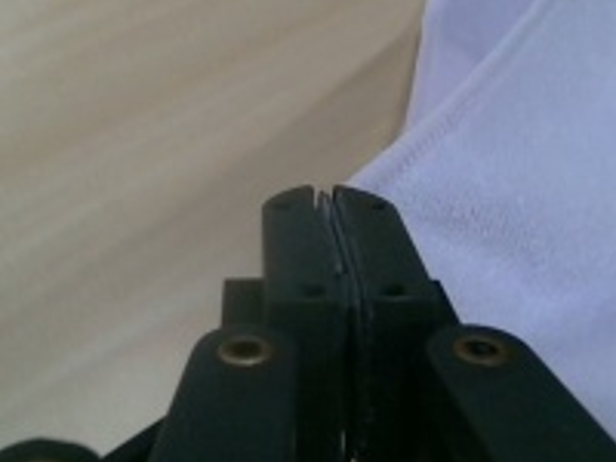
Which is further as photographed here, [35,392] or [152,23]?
[152,23]

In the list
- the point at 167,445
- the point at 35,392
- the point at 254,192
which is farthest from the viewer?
the point at 254,192

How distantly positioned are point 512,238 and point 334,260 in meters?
0.135

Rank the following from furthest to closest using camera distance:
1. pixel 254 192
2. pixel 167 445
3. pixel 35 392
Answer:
pixel 254 192 → pixel 35 392 → pixel 167 445

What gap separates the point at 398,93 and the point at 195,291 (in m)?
0.118

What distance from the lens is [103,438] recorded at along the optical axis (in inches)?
5.95

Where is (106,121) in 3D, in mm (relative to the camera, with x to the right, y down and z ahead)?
(-62, -34, 201)

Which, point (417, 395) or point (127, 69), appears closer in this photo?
point (417, 395)

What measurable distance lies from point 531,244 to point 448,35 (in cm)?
10.5

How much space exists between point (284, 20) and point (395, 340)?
0.657ft

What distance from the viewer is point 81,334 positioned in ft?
0.534

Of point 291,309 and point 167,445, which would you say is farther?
point 291,309

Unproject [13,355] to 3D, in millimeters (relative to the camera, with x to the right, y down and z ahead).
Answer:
(-70, 29, 154)

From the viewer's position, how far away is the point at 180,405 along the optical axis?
0.063 meters

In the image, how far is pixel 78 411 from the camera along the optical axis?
15.3 centimetres

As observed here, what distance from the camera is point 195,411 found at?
2.47 inches

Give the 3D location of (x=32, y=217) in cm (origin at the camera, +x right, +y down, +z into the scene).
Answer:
(-7.5, -0.4, 17.6)

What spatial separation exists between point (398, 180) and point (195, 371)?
0.157 metres

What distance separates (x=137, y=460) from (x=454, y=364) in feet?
0.109

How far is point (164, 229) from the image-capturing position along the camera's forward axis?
186mm

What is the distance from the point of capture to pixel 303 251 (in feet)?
0.311

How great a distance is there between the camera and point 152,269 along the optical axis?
178mm

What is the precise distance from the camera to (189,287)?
0.178m
